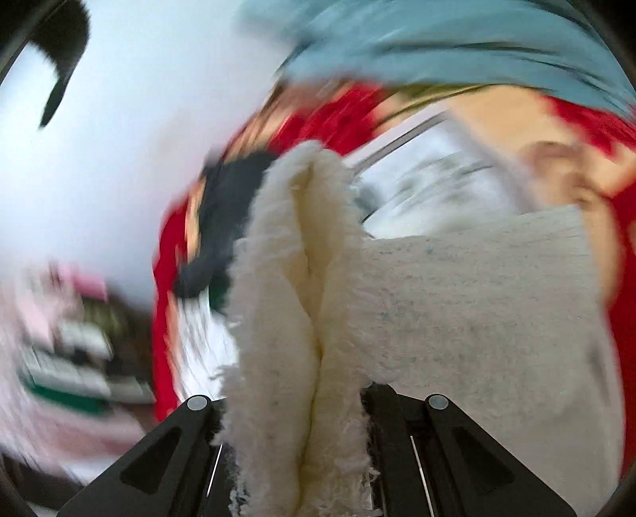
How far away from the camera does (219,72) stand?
671 millimetres

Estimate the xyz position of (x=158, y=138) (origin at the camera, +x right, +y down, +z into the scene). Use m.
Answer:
(-0.719, -0.581, 0.781)

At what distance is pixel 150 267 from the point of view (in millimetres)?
1308

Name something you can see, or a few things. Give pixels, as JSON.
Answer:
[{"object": "blue cloth", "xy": [457, 44]}]

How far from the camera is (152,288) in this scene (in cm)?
145.8

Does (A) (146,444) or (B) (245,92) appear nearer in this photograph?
(A) (146,444)

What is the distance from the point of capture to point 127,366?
103.1cm

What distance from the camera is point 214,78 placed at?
2.239ft

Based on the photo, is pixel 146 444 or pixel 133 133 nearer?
pixel 146 444

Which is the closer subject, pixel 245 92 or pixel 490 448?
pixel 490 448

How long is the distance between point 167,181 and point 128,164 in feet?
0.77

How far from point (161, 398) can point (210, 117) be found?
1088 mm

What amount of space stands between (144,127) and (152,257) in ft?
2.73

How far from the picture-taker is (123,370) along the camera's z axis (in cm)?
99.7

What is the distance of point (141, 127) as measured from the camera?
2.280 feet

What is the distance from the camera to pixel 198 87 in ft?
2.25

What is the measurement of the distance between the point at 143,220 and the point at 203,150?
1.712 ft

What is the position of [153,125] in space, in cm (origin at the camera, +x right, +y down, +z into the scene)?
(-71.9, -62.4, 72.0)
